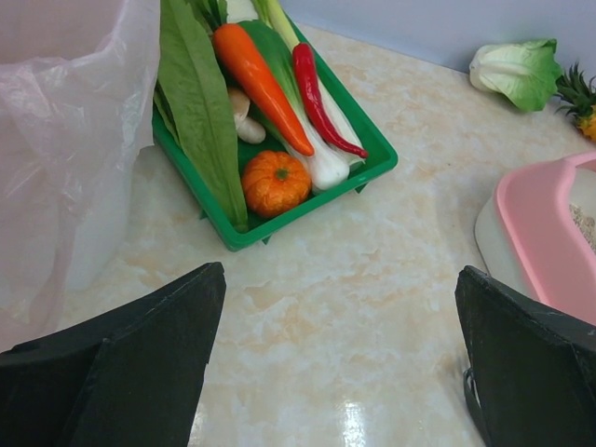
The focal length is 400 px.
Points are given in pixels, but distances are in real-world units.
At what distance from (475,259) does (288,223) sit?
11.44 inches

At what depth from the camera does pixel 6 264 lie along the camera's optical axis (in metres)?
0.220

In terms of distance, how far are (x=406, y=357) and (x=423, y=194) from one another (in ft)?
0.773

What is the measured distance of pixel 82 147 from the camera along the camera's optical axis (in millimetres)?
171

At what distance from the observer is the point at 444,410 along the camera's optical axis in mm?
438

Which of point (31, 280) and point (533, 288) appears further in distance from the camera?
point (533, 288)

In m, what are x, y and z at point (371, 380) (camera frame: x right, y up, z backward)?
(0.080, -0.171, -0.431)

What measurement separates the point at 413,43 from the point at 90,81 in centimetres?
66.2

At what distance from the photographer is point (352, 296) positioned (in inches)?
18.44

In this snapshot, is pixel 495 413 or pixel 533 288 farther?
pixel 533 288

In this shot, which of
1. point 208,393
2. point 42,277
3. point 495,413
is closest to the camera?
point 495,413

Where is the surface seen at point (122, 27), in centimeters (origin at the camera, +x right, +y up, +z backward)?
(-7.6, 8.5, -18.1)

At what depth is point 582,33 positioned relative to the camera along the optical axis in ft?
2.202

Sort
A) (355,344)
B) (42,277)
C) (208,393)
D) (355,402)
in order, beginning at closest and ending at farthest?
(42,277), (208,393), (355,402), (355,344)

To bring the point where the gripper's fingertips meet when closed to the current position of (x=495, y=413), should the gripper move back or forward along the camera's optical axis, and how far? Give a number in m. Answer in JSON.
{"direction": "back", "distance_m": 0.043}

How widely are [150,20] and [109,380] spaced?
0.179 m

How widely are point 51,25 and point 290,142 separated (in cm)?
23.8

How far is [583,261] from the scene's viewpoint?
0.408 metres

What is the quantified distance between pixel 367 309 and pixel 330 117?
238 millimetres

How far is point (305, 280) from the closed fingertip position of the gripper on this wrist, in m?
0.316

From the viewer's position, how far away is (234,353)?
407mm

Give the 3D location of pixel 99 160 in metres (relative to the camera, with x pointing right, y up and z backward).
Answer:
(-0.084, 0.027, -0.179)

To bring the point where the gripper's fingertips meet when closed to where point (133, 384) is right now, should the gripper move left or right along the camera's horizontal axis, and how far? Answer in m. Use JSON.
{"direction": "left", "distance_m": 0.049}

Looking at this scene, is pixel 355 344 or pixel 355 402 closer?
pixel 355 402

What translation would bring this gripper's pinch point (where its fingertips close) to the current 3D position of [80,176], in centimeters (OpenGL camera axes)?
(-10.3, 3.9, -2.5)

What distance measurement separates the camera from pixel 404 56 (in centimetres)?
69.9

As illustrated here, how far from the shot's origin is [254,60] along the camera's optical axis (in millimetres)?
451
